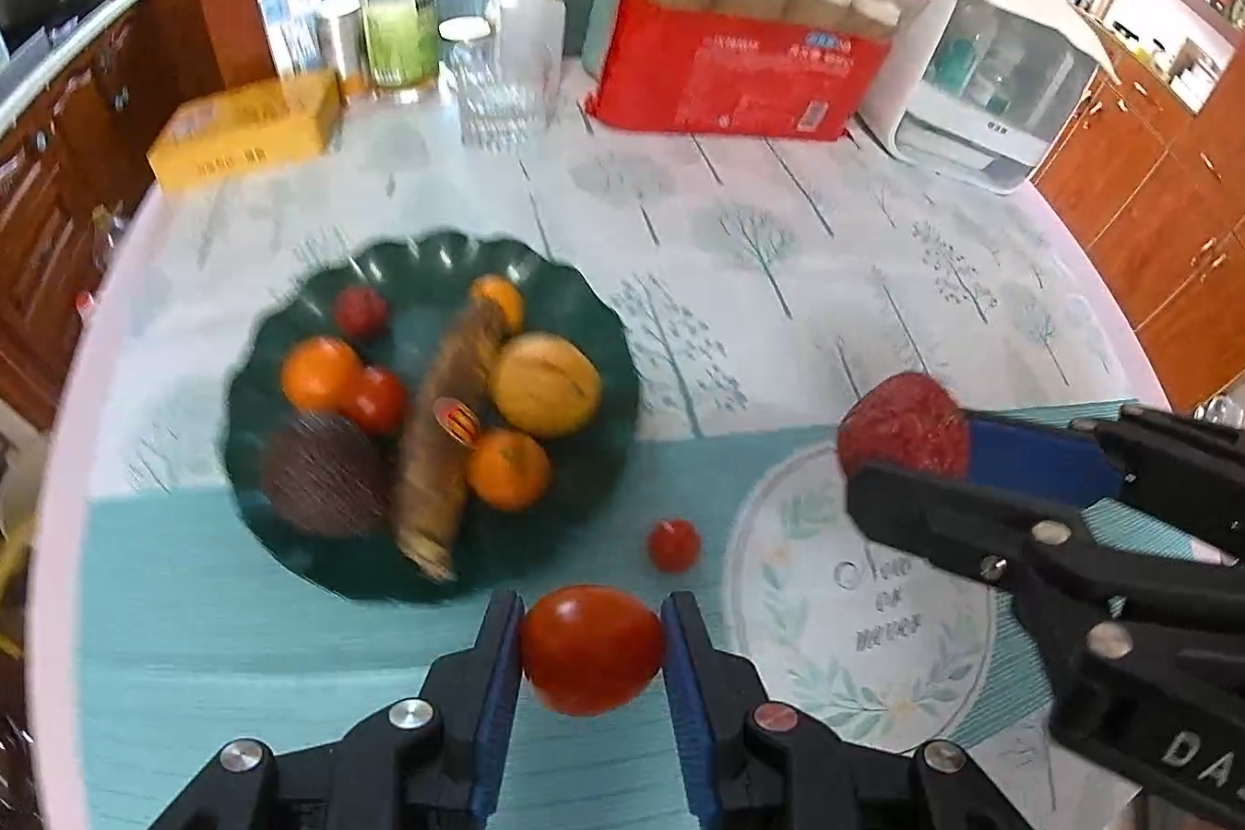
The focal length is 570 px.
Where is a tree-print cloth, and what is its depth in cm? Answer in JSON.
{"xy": [768, 276], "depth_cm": 39.6}
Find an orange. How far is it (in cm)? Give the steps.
Location: (506, 463)
Endpoints: (472, 452), (545, 488)
Size in the image = √((545 - 472)² + (488 - 452)²) = 81 px
Actual size ≈ 4.0 cm
Depth = focal length · actual size / size in the image = 570 · 4.0 / 81 = 28.1 cm
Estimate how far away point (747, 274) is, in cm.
39.4
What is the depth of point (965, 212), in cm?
49.0
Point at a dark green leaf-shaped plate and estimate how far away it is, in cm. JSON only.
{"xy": [425, 276], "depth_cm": 34.5}
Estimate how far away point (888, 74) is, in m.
0.439
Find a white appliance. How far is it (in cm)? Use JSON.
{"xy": [978, 85], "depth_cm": 40.3}
